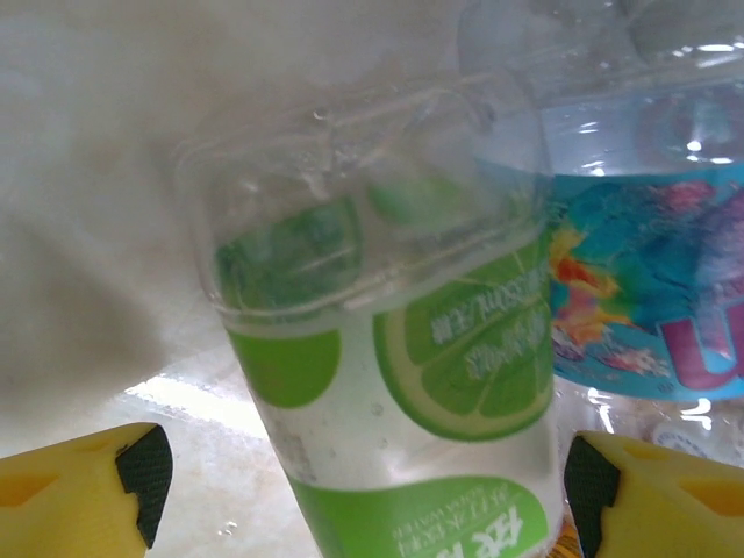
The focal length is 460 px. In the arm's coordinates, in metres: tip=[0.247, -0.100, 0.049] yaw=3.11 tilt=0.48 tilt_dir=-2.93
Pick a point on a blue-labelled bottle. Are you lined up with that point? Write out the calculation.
Blue-labelled bottle: pixel (651, 292)
Where the gripper would land: (368, 449)
Error right in the image ≈ 0.043 m
Error up in the image ≈ 0.035 m
Image right, in the arm's axes = (cos(yaw), sin(yaw)) = (cos(3.11), sin(3.11)) = (-1.000, 0.032)
Image up, in the arm's axes = (-sin(yaw), cos(yaw)) = (-0.032, -1.000)
Move = error right · image right + error up · image up = 0.043 · (-1.000, 0.032) + 0.035 · (-0.032, -1.000) = (-0.044, -0.034) m
Target = tip + move = (0.247, -0.100) + (-0.044, -0.034) = (0.203, -0.134) m
Distance to move = √((-0.044)² + (-0.034)²) = 0.056 m
Lined up (within 0.02 m)? 0.056 ≥ 0.02, so no
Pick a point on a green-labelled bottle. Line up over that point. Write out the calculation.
Green-labelled bottle: pixel (395, 384)
Where the gripper would land: (368, 449)
Error right in the image ≈ -0.006 m, ignoring height (the point only appears right of the landing spot because of the viewpoint)
Error up in the image ≈ 0.028 m
Image right, in the arm's axes = (cos(yaw), sin(yaw)) = (cos(3.11), sin(3.11)) = (-1.000, 0.032)
Image up, in the arm's axes = (-sin(yaw), cos(yaw)) = (-0.032, -1.000)
Move = error right · image right + error up · image up = -0.006 · (-1.000, 0.032) + 0.028 · (-0.032, -1.000) = (0.005, -0.028) m
Target = tip + move = (0.247, -0.100) + (0.005, -0.028) = (0.252, -0.128) m
Distance to move = √(0.005² + (-0.028)²) = 0.028 m
Lined up before moving (within 0.02 m)? 0.028 ≥ 0.02, so no
